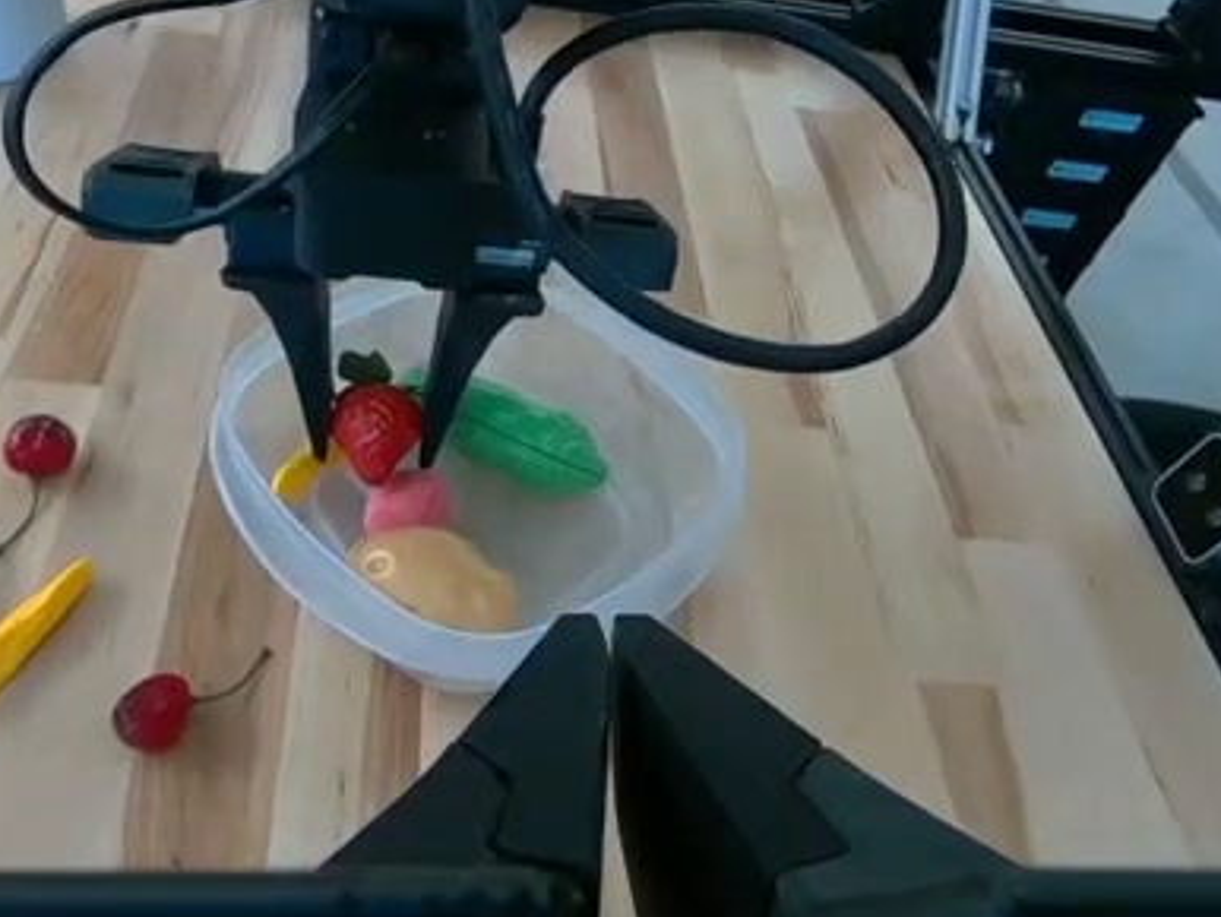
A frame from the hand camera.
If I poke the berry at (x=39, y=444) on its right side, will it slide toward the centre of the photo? No
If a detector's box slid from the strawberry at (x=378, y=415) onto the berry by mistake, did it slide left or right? Left
